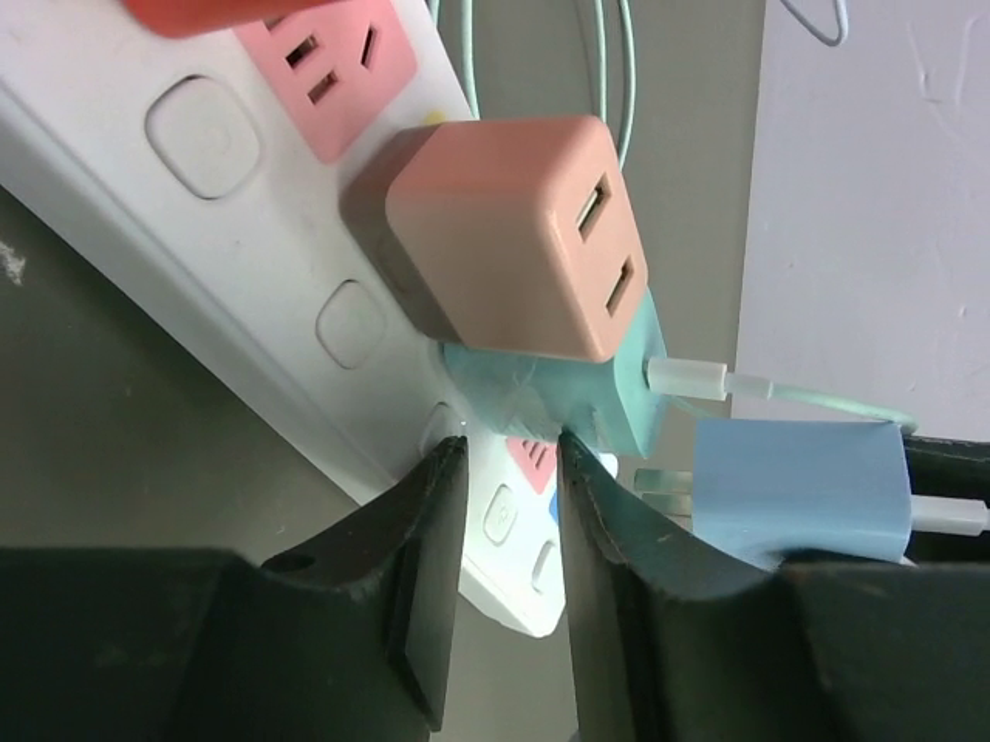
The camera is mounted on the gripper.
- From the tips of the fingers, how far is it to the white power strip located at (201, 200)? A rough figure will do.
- About 0.09 m.
